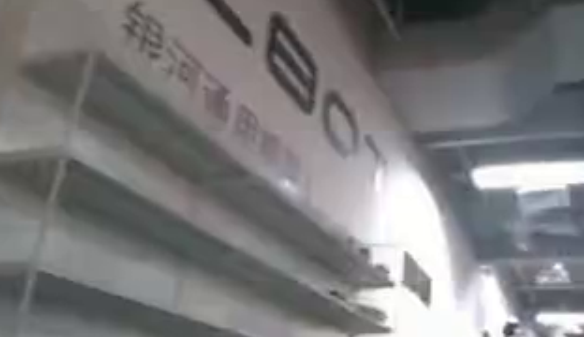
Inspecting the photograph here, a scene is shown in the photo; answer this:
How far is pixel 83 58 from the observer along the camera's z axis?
6.111 ft

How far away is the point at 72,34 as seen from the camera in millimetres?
2076

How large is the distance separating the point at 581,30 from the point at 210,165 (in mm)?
3478

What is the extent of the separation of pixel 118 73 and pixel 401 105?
384.4cm

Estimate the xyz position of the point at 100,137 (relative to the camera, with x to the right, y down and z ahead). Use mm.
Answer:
(-625, -97, 2227)

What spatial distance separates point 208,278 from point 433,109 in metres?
3.29

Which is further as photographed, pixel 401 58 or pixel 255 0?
pixel 401 58

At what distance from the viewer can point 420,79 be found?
5032 mm

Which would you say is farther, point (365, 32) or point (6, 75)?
point (365, 32)

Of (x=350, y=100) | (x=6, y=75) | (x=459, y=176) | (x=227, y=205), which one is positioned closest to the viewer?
(x=6, y=75)

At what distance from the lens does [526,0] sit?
4.65 meters

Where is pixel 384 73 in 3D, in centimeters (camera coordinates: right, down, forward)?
(76.9, -76.7, 508.5)

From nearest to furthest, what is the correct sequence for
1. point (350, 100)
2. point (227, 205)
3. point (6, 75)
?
point (6, 75)
point (227, 205)
point (350, 100)

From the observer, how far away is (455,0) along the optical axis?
499.2 cm

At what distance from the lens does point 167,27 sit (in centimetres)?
274.2

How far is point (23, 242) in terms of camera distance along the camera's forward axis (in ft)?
6.33

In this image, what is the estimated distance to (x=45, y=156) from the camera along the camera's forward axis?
5.753ft

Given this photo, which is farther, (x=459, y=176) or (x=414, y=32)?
(x=459, y=176)

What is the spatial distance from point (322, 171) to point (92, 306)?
221.6 centimetres

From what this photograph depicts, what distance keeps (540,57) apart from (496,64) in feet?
1.74

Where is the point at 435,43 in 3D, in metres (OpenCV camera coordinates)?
(1.153, -0.993, 4.926)

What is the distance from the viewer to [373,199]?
15.912ft

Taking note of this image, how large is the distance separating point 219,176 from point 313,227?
2.446ft
